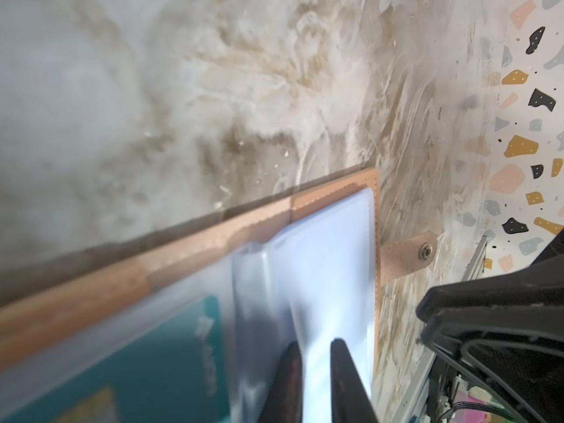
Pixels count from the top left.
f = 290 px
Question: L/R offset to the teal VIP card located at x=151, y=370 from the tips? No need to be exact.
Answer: 30 mm left

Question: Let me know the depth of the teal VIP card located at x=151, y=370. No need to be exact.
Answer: 54 mm

